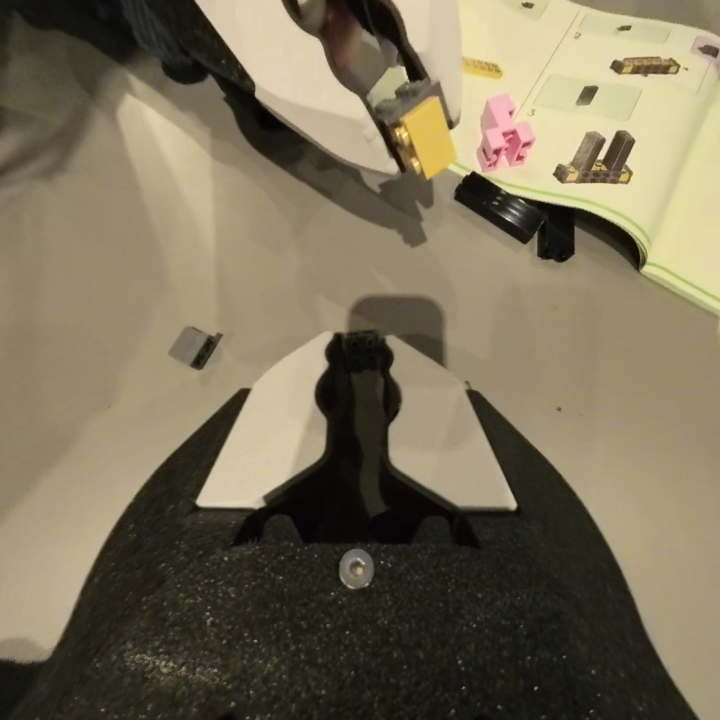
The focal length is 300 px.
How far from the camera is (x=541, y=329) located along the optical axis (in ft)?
0.520

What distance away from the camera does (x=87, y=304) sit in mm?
145

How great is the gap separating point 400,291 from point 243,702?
148 mm

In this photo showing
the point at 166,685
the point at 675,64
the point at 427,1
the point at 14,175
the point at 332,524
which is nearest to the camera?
the point at 166,685

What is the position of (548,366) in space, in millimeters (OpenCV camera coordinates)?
(96, 3, 154)

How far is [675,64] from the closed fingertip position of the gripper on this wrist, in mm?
266

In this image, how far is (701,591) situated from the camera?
0.134 metres

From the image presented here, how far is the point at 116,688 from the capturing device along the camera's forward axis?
0.038 metres

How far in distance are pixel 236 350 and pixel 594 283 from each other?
194 mm

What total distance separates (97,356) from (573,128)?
28.6 cm

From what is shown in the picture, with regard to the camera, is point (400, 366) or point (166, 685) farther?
point (400, 366)

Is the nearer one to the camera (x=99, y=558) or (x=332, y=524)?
(x=99, y=558)

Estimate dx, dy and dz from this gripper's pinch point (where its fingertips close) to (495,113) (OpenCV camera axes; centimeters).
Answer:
(7.5, -12.8, 2.5)

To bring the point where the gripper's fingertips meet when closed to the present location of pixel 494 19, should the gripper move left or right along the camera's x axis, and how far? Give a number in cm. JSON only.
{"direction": "right", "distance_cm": 9.2}

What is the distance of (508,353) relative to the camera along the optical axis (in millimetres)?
154

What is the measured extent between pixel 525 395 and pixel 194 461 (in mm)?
145

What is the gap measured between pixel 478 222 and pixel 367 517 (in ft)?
0.539

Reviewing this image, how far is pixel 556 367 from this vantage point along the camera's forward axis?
154 millimetres

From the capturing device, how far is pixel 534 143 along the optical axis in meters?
0.180

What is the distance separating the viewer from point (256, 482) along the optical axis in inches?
2.63

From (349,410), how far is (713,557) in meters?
0.179

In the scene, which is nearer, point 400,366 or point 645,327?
point 400,366

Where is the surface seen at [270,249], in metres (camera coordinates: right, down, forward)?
(-0.047, -0.058, 0.158)

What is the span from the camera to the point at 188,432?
0.135 metres

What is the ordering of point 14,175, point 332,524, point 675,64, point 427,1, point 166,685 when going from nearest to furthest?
point 166,685
point 427,1
point 332,524
point 14,175
point 675,64

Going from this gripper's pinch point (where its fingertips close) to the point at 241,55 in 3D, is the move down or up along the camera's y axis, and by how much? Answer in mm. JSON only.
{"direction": "up", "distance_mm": 91}

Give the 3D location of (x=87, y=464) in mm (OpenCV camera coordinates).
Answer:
(-116, 44, 129)
